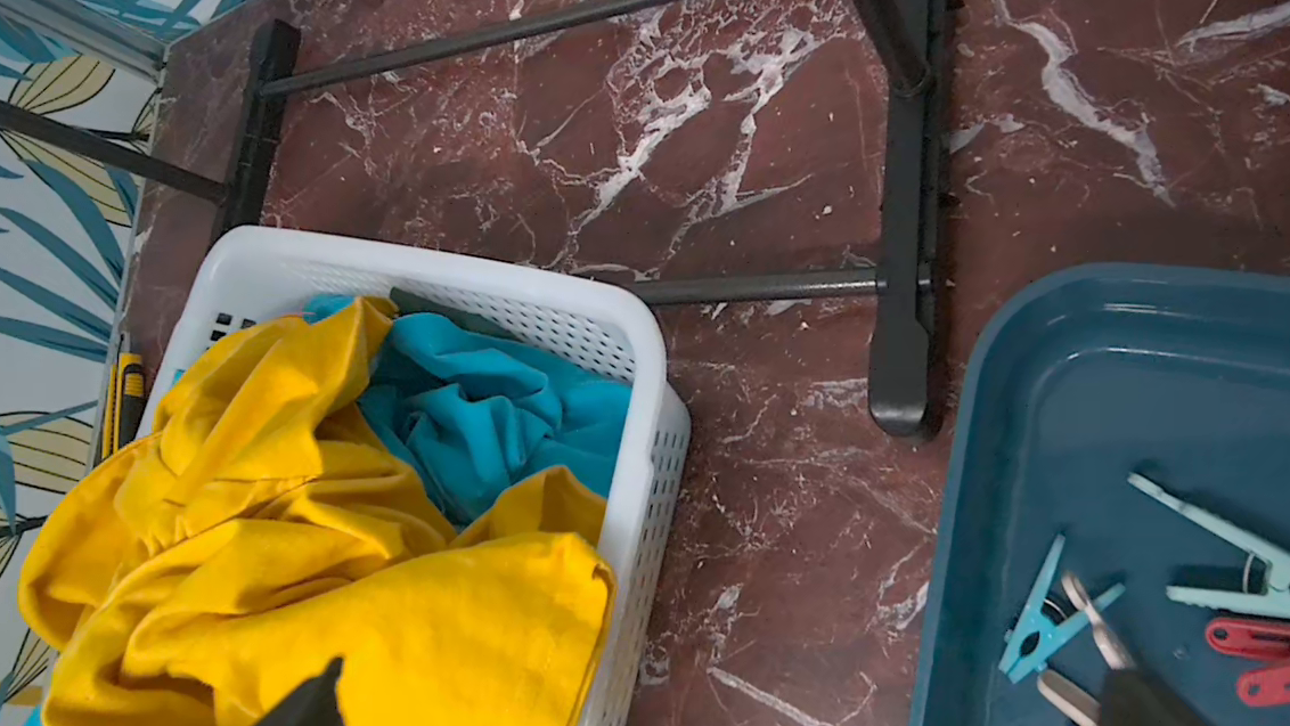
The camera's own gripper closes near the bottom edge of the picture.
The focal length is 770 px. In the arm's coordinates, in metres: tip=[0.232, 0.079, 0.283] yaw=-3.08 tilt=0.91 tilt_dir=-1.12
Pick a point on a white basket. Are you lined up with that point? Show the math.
White basket: at (650, 431)
Going straight down, the gripper lands at: (1002, 626)
Error right in the picture: about -0.115 m
Error up in the picture: about 0.066 m
Picture right, in the arm's axes = (cos(yaw), sin(yaw)) = (cos(-3.08), sin(-3.08)) = (-0.998, -0.062)
Picture up, in the arm's axes = (-sin(yaw), cos(yaw)) = (0.062, -0.998)
Move = error right * picture right + error up * picture up = -0.115 * (-0.998, -0.062) + 0.066 * (0.062, -0.998) = (0.119, -0.059) m
Target = tip + move = (0.232, 0.079) + (0.119, -0.059) = (0.351, 0.020) m
Distance to move = sqrt(0.119^2 + (-0.059)^2) = 0.133 m
Lined up (within 0.02 m)? 0.133 >= 0.02, so no
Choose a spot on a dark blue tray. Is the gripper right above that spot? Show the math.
Dark blue tray: at (982, 547)
Going straight down, the gripper lands at: (1002, 626)
Error right in the picture: about -0.003 m
Error up in the picture: about 0.028 m
Picture right, in the arm's axes = (cos(yaw), sin(yaw)) = (cos(-3.08), sin(-3.08)) = (-0.998, -0.062)
Picture up, in the arm's axes = (-sin(yaw), cos(yaw)) = (0.062, -0.998)
Move = error right * picture right + error up * picture up = -0.003 * (-0.998, -0.062) + 0.028 * (0.062, -0.998) = (0.005, -0.028) m
Target = tip + move = (0.232, 0.079) + (0.005, -0.028) = (0.237, 0.051) m
Distance to move = sqrt(0.005^2 + (-0.028)^2) = 0.028 m
Lined up (within 0.02 m)? 0.028 >= 0.02, so no
